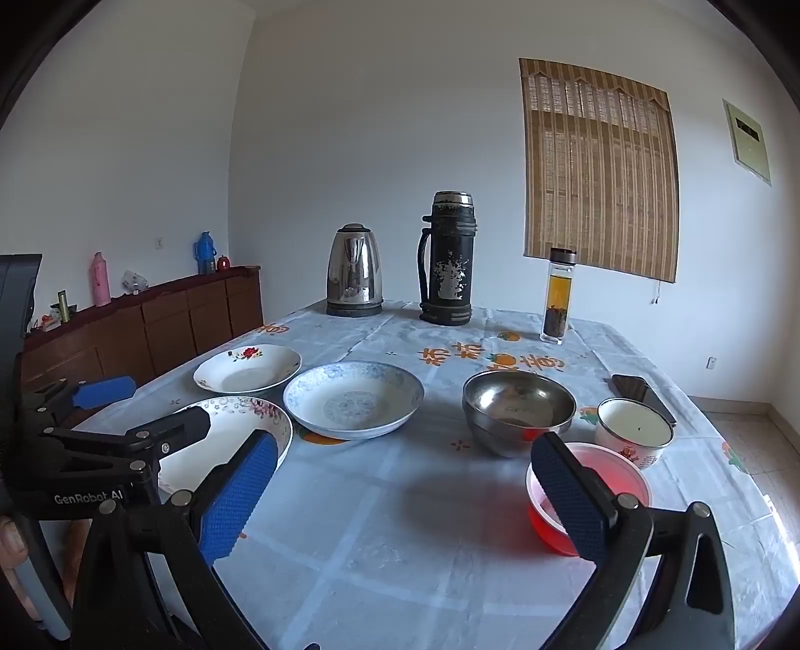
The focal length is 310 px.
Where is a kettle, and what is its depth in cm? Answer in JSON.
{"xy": [354, 265], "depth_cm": 79.5}
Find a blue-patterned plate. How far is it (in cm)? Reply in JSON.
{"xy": [345, 400], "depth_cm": 40.5}
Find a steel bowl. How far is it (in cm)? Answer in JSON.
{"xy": [509, 407], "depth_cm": 34.8}
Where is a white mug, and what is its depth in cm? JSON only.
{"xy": [629, 427], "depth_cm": 31.2}
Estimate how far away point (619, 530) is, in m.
0.054
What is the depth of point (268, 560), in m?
0.177
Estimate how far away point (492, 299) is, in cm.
200.4
